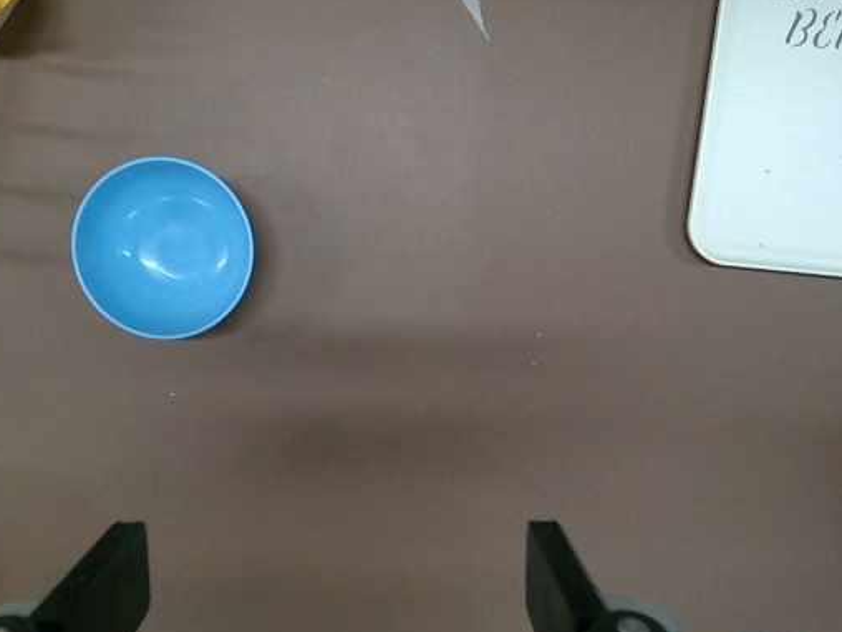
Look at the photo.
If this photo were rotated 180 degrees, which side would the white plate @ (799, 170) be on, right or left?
left

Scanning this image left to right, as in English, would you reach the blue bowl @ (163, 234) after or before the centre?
before

